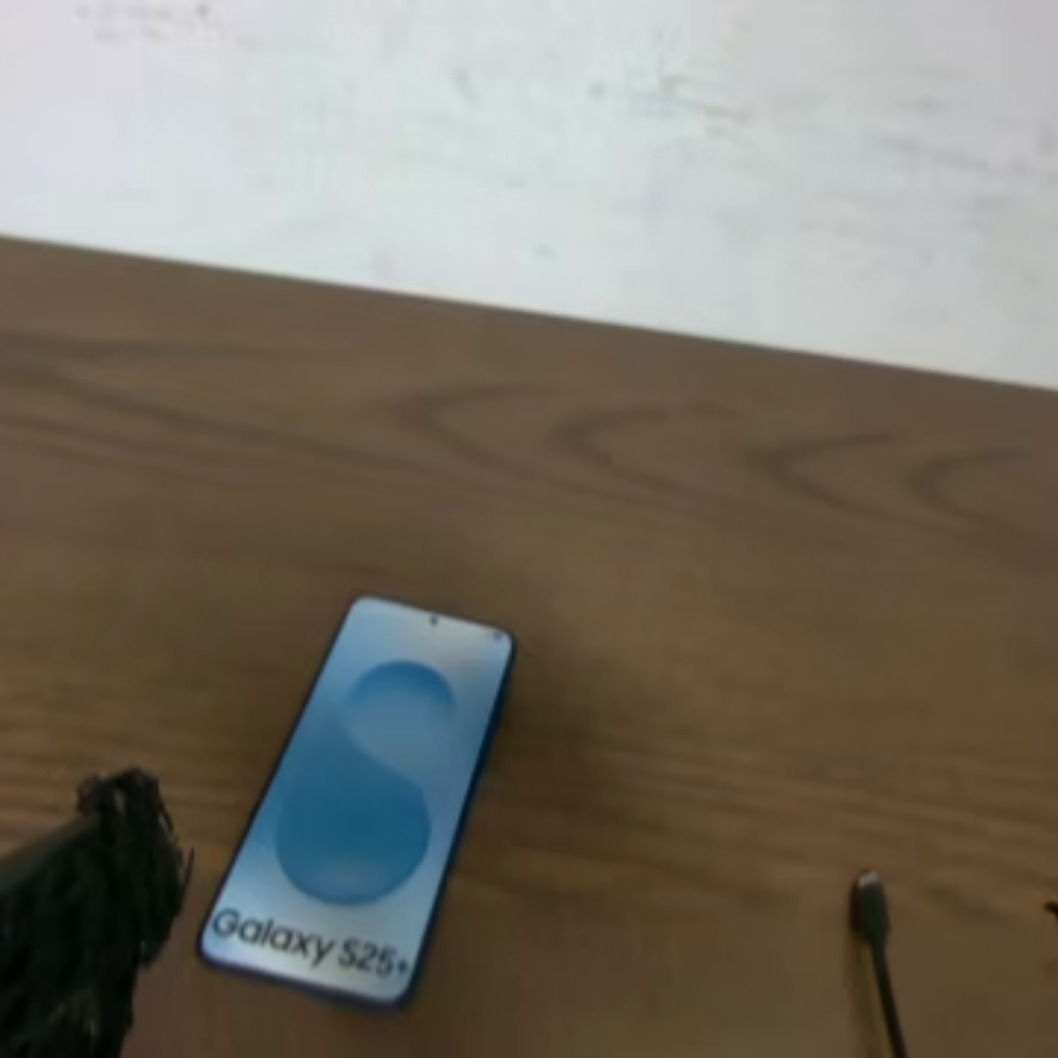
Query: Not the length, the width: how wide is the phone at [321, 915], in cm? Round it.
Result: Roughly 7 cm
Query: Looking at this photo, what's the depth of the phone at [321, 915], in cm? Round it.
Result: Roughly 33 cm
